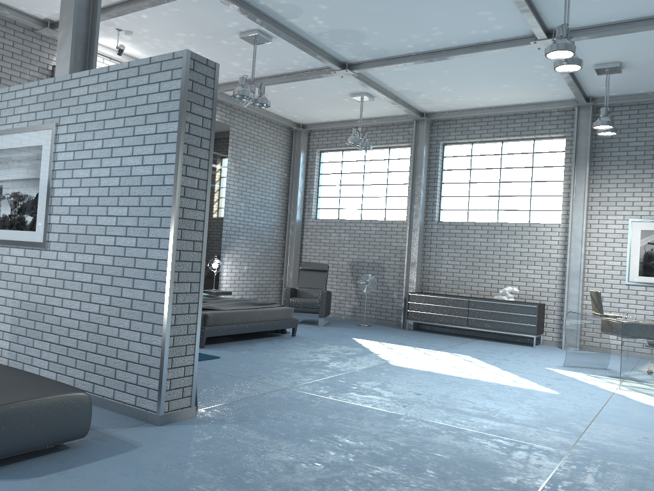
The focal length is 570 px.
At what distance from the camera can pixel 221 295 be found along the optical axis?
31.7 feet

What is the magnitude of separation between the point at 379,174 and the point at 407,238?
5.52 ft

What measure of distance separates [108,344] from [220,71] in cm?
594

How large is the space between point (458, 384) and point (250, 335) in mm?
3480

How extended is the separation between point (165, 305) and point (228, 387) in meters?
1.44

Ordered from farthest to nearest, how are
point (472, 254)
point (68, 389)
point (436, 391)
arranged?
point (472, 254)
point (436, 391)
point (68, 389)

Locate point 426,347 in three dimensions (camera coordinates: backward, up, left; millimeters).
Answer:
(-8167, -1469, -1441)

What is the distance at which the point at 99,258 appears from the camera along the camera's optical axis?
4171mm

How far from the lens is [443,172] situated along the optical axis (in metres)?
10.7

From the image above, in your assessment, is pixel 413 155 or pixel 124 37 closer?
pixel 124 37

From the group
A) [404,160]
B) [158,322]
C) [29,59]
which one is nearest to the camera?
[158,322]

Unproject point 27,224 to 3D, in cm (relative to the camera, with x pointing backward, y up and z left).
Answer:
(-469, 17, 248)

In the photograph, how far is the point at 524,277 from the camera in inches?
378

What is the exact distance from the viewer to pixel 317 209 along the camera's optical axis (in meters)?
12.2

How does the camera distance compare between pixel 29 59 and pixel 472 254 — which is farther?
pixel 472 254

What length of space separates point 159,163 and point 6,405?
69.3 inches

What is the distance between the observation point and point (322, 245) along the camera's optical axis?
468 inches

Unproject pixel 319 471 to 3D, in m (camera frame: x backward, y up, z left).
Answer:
(-3.11, -1.24, 0.04)

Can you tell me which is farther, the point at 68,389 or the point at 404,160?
the point at 404,160

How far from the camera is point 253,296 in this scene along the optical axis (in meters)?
11.3

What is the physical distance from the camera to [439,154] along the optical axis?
416 inches

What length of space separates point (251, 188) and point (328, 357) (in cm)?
528

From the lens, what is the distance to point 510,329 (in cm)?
916
